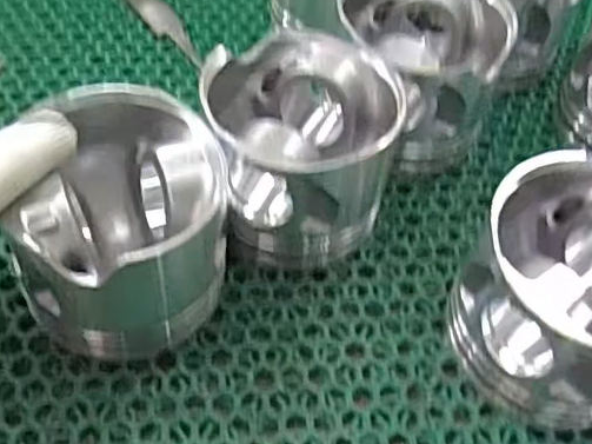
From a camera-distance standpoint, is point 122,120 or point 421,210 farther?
point 421,210

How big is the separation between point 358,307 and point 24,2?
0.946 ft

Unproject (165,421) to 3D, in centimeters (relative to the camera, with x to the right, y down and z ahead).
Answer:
(-5.3, 8.1, 29.5)

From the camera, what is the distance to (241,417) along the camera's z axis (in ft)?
0.980

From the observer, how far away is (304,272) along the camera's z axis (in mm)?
344

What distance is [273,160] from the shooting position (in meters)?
0.297

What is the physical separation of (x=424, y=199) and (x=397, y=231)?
0.028m

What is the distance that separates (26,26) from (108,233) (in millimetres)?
186

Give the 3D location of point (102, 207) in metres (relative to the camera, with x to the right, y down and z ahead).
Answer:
(-0.086, -0.006, 0.318)

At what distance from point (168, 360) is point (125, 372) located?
0.019 meters

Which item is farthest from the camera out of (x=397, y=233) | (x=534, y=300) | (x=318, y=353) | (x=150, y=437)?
(x=397, y=233)

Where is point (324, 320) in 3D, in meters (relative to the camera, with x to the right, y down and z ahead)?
(0.013, 0.045, 0.330)

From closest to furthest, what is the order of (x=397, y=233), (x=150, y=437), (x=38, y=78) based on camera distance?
1. (x=150, y=437)
2. (x=397, y=233)
3. (x=38, y=78)

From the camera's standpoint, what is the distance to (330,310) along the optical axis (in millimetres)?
334

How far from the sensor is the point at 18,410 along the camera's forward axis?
0.290 m

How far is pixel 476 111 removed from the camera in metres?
0.371

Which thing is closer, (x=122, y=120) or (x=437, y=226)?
(x=122, y=120)

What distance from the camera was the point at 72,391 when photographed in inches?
11.71

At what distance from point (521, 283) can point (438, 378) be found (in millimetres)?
75

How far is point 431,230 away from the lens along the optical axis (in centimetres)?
36.7

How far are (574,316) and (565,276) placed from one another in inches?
0.63

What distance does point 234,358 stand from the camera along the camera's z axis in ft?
1.029

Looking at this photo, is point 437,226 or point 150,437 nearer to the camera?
point 150,437
